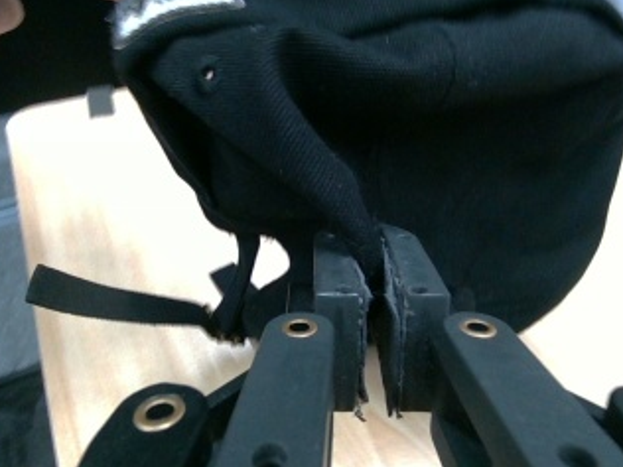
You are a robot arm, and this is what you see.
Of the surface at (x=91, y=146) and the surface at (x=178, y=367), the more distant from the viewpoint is the surface at (x=91, y=146).
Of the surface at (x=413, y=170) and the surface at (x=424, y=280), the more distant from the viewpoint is the surface at (x=413, y=170).
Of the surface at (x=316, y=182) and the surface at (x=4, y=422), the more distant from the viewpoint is the surface at (x=4, y=422).
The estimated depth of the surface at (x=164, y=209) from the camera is 29.5 cm.
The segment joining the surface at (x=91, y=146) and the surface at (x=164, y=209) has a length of 10.1 cm.
